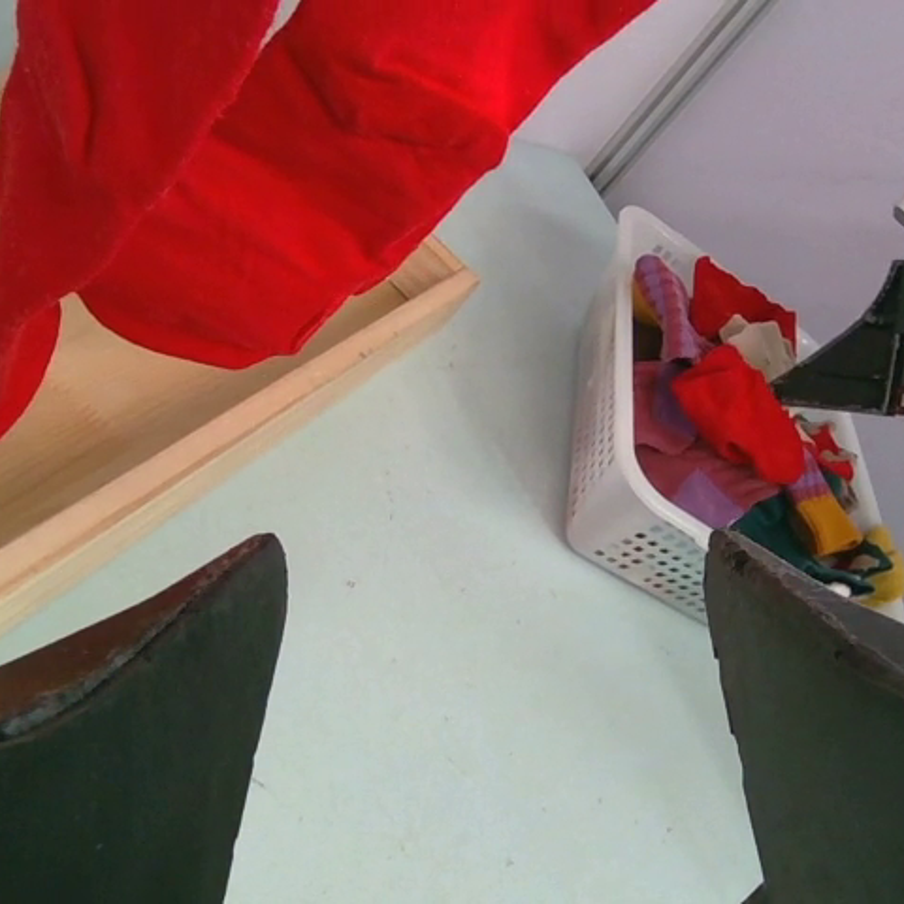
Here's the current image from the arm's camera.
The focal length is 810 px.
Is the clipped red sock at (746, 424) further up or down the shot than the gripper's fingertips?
The clipped red sock at (746, 424) is further up in the shot.
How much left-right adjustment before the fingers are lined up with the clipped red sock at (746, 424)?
16.3 cm to the right, more or less.
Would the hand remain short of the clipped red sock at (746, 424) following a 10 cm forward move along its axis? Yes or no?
Yes
